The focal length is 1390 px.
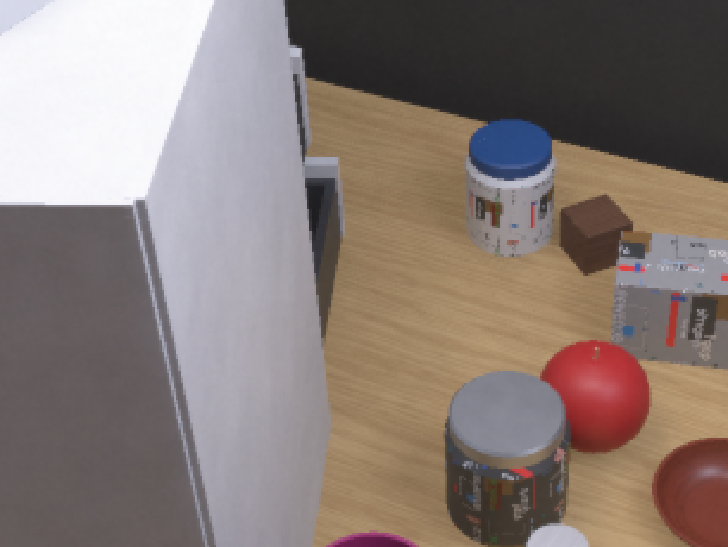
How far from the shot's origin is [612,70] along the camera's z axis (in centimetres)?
127.6

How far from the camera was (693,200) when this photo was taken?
122.4 centimetres

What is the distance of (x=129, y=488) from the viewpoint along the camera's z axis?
0.626 metres

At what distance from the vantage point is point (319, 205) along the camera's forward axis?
117.0 centimetres

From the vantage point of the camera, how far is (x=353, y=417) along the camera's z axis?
1054 mm

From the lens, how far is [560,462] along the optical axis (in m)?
0.910

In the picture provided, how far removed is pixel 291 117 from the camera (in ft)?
2.772
